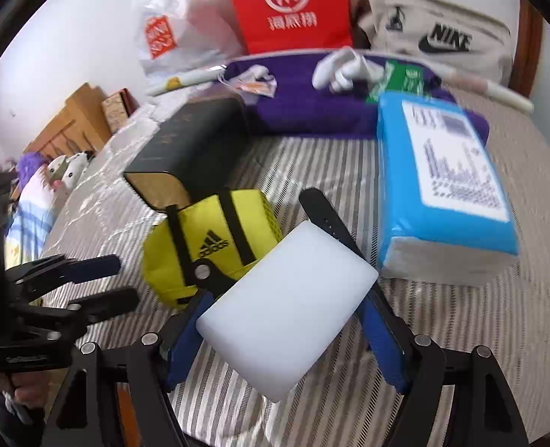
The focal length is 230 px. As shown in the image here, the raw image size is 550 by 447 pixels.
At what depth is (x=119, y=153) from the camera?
13.48 inches

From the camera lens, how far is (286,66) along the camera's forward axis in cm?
33.7

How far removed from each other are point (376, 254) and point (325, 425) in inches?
4.87

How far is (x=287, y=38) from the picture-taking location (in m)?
0.366

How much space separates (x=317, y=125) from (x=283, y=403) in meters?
0.245

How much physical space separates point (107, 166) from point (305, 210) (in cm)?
37.4

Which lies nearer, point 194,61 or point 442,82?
point 442,82

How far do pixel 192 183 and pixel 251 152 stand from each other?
0.306ft

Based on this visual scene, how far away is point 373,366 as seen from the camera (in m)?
0.116

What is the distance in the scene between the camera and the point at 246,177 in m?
0.224

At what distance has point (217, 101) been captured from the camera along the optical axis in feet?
0.673

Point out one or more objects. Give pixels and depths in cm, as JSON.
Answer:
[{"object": "purple towel", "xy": [312, 114], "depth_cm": 21.4}, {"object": "pouch", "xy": [210, 239], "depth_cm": 16.8}, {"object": "blue tissue pack", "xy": [443, 186], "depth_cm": 10.4}, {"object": "white sponge block", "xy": [287, 305], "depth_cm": 9.7}]

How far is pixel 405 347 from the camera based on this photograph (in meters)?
0.064

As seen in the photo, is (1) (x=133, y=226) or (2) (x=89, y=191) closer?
(1) (x=133, y=226)

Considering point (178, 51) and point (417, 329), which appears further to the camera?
point (178, 51)

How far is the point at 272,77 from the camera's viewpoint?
34.4cm

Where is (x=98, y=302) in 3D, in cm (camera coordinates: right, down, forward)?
(-11.0, 4.6, 10.5)

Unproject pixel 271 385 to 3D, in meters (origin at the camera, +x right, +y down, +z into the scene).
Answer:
(-0.002, 0.066, 0.079)
